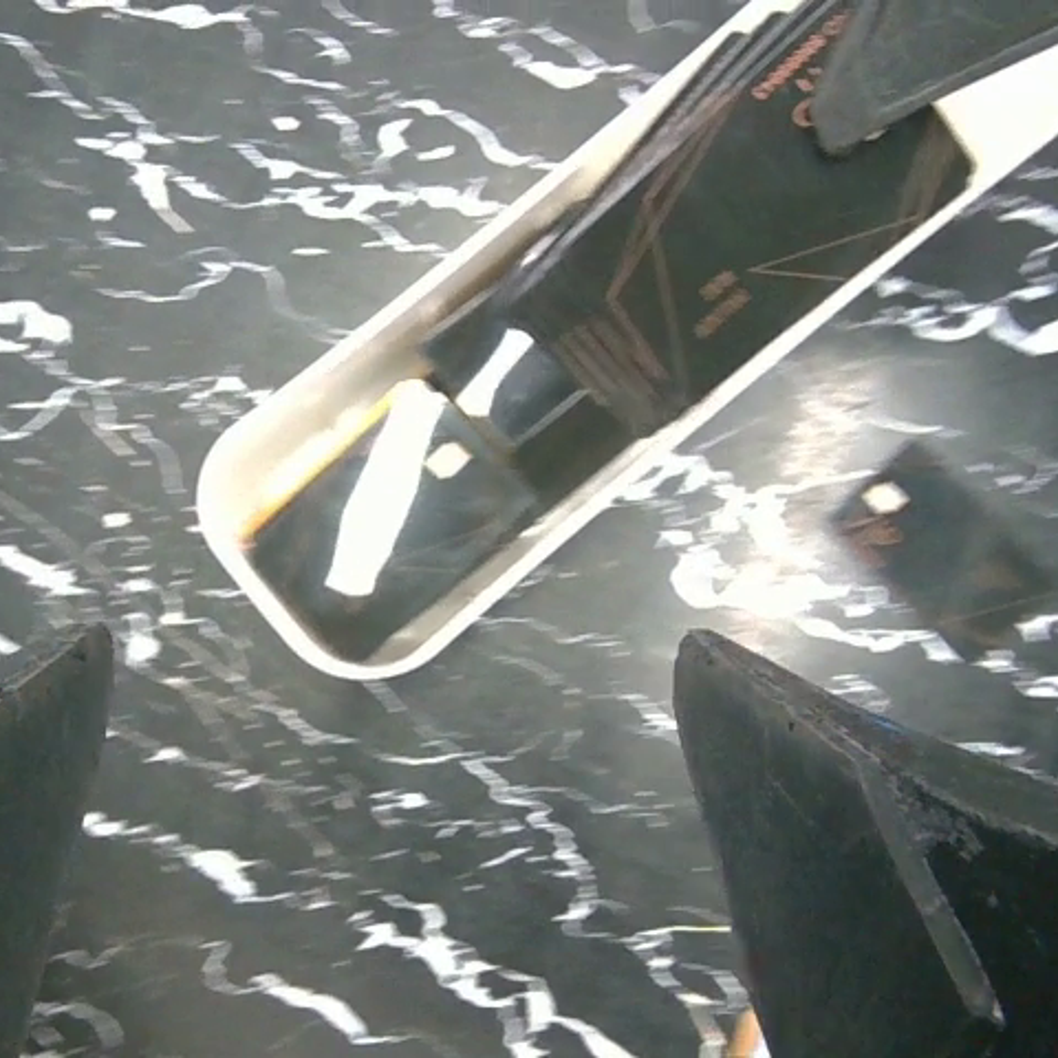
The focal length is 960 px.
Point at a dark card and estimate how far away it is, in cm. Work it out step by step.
Location: (929, 538)
Endpoints: (870, 478), (1015, 623)
Span in the image = sqrt((1015 - 870)**2 + (623 - 478)**2) = 205 px
Actual span ~ 8.3 cm
Distance = focal length * actual span / span in the image = 960 * 8.3 / 205 = 38.9 cm
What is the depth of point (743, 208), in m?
0.227
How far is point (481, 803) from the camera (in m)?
0.394
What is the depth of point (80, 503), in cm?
41.4
